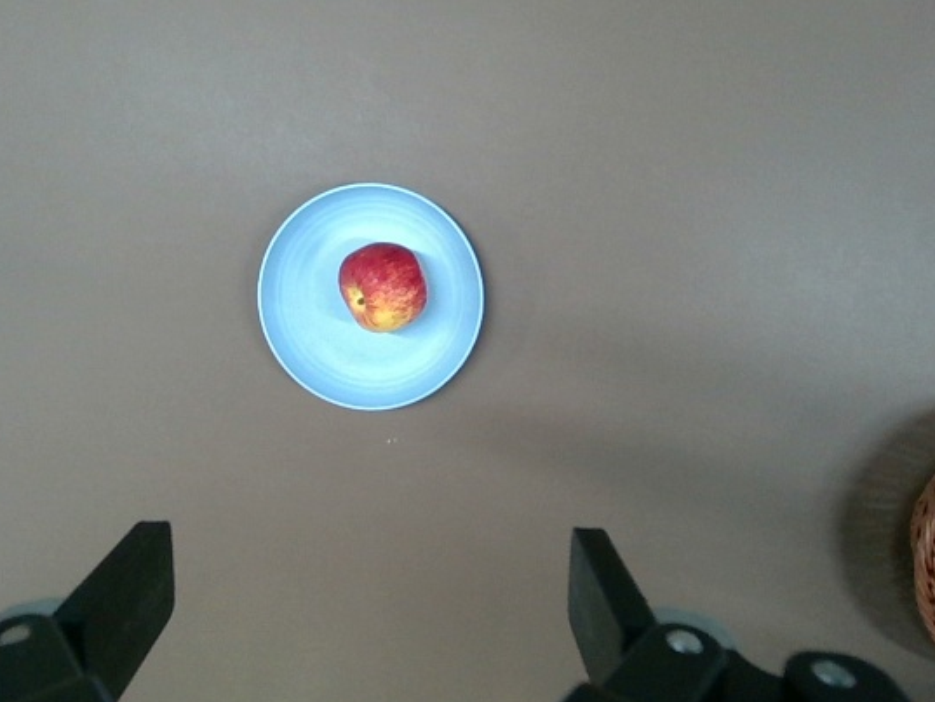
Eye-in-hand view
Q1. By how much should the gripper move forward to bring its tips level with the apple at [383, 291]?
A1. roughly 378 mm

Q2. Is the gripper lined up with the apple at [383, 291] to within 32 mm? Yes or no?
A2. no

